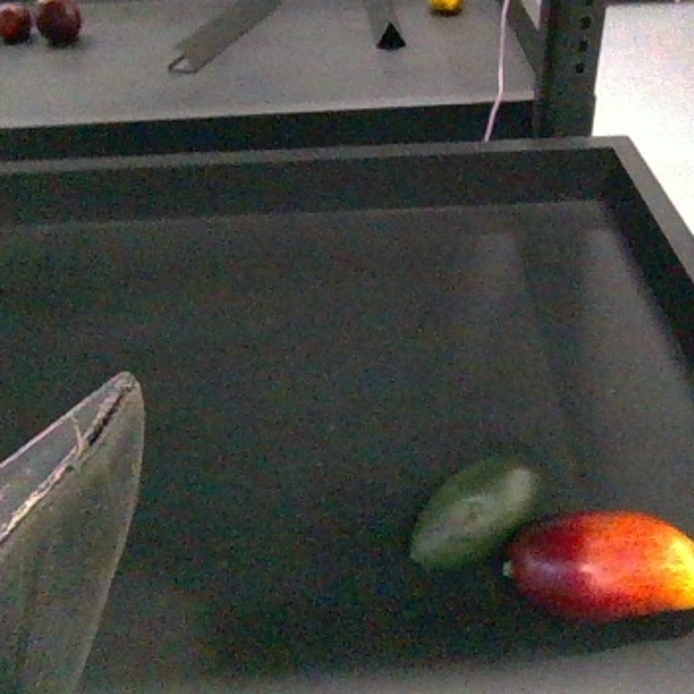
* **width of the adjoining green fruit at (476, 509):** 52 mm
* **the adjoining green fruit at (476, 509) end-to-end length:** 92 mm
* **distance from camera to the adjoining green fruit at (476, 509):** 500 mm
